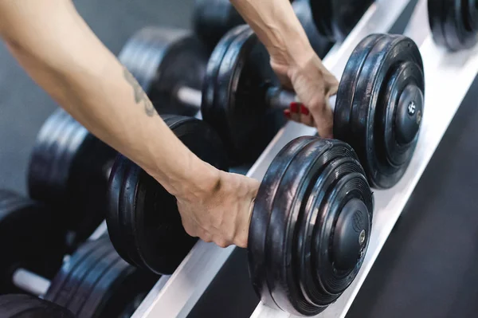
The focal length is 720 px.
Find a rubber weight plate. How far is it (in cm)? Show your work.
Position in the image: (154, 205)
Endpoints: (129, 262), (194, 119)
Apparent size = √((194 − 129)² + (262 − 119)²) = 157 px
True size ≈ 19.0 cm
Depth = focal length × true size ÷ apparent size = 720 × 19.0 ÷ 157 = 87.1 cm
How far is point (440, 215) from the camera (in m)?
1.10
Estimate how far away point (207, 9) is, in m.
1.20
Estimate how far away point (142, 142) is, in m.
0.70
